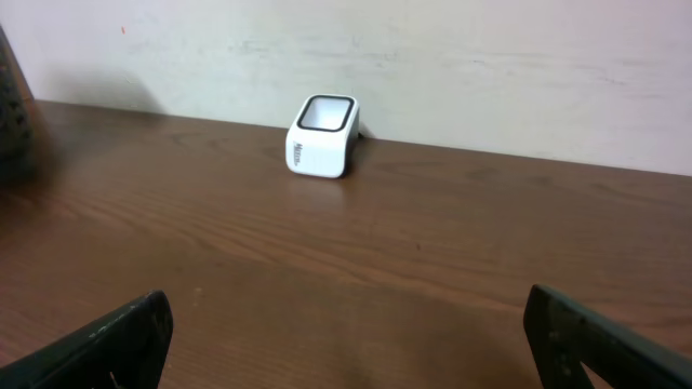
- In this image, is the white scanner less than 67 centimeters from the tips of the fingers? Write 1 for yes and 0 for no.
- 1
